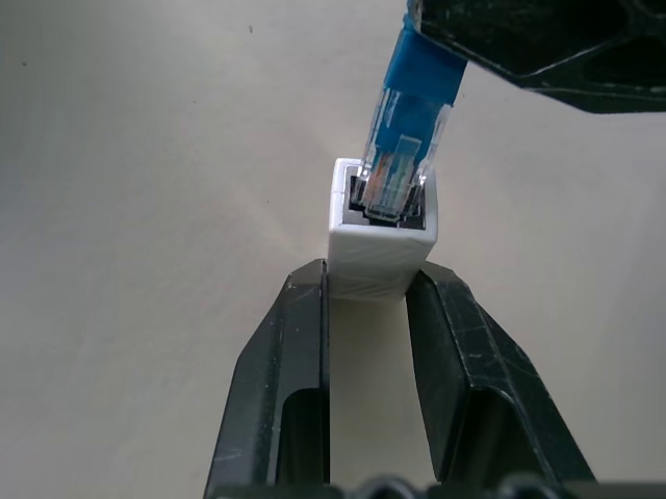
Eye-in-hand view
Compared with point column 398, row 164, point column 82, row 320 is farther from the lens by 0.8 inches.
Of point column 461, row 383 and point column 155, row 367, the camera is farther from point column 155, row 367.
A string stretched from point column 461, row 383 to the white coupler at column 382, row 238 would measure 1.2 inches.
The depth of the white coupler at column 382, row 238 is 3.1 inches.
Measured from the camera, point column 375, row 292 is 3.8 inches away.
Of point column 282, row 30 and point column 562, row 98, the one with the larger depth is point column 282, row 30.
